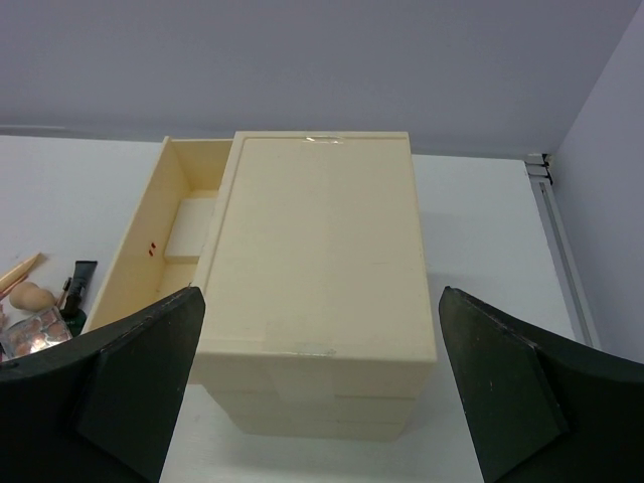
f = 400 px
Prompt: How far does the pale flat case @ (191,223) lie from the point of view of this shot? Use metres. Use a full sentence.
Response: The pale flat case @ (191,223) sits 0.392 m from the camera.

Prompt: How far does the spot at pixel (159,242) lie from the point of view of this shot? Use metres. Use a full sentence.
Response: The spot at pixel (159,242) sits 0.365 m from the camera.

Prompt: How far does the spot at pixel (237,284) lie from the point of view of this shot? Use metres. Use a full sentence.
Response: The spot at pixel (237,284) sits 0.283 m from the camera.

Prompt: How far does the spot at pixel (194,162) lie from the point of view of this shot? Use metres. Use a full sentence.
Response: The spot at pixel (194,162) sits 0.406 m from the camera.

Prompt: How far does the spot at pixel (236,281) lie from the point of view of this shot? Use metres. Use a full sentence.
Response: The spot at pixel (236,281) sits 0.285 m from the camera.

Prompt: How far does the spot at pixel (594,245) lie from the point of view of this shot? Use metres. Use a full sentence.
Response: The spot at pixel (594,245) sits 0.570 m from the camera.

